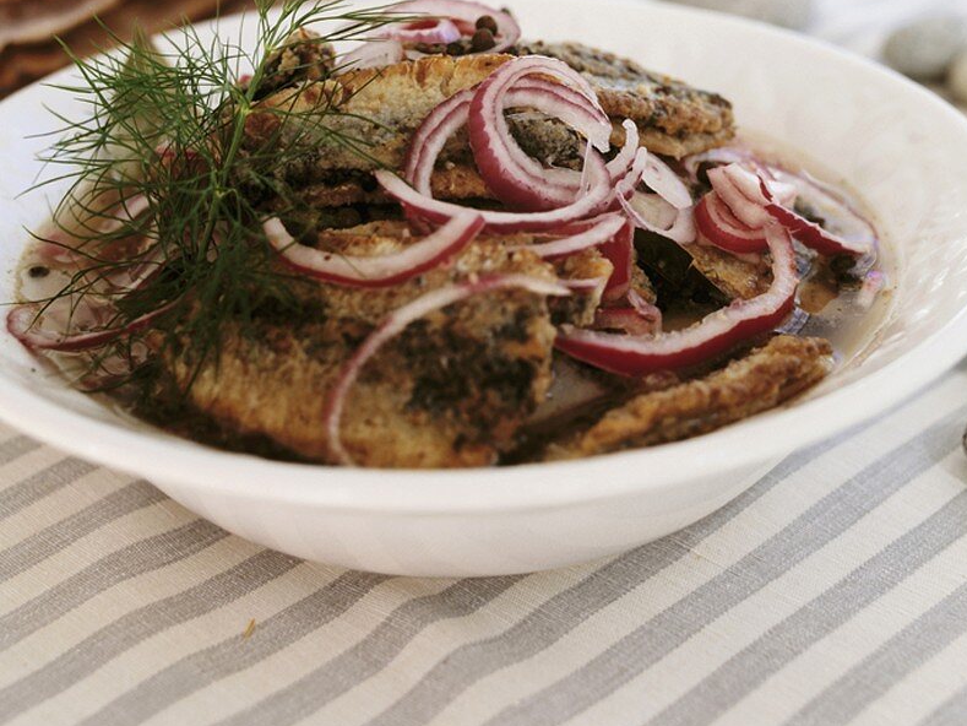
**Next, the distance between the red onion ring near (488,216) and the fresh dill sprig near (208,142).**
0.069 metres

